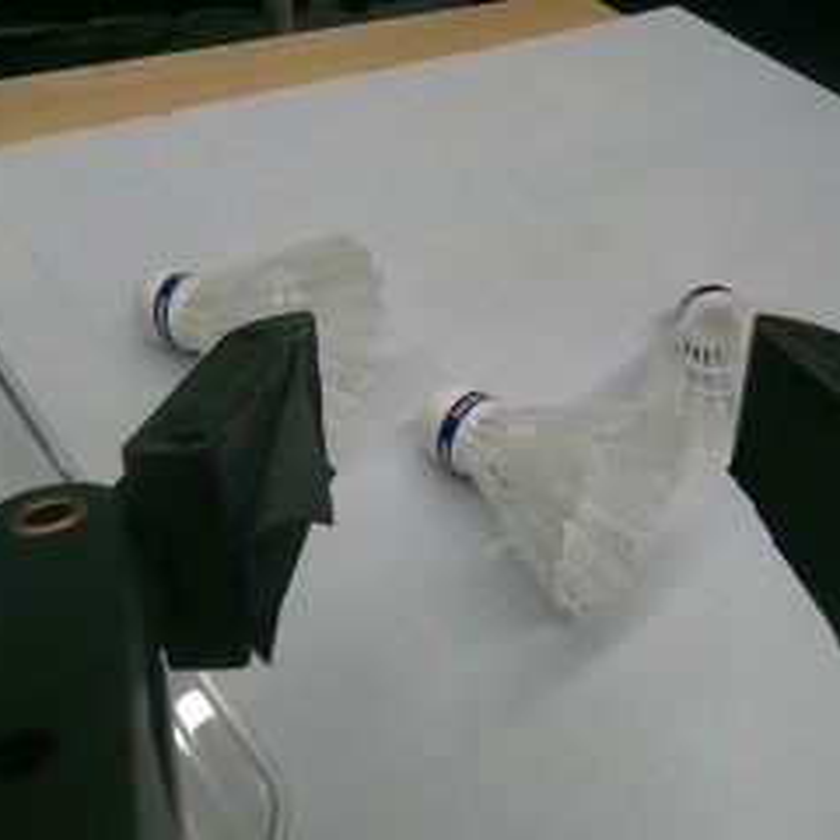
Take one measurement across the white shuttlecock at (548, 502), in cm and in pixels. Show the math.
Actual span ≈ 4.6 cm
Edges: (542, 583), (556, 409)
Span in the image = √((556 - 542)² + (583 - 409)²) = 175 px
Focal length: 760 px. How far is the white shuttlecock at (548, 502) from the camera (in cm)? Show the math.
Depth = focal length × actual span / span in the image = 760 × 4.6 / 175 = 20.0 cm
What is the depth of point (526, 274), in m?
0.324
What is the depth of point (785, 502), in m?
0.100
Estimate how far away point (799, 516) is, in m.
0.097
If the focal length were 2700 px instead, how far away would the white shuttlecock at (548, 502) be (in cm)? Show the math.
Depth = focal length × actual span / span in the image = 2700 × 4.6 / 175 = 71.0 cm
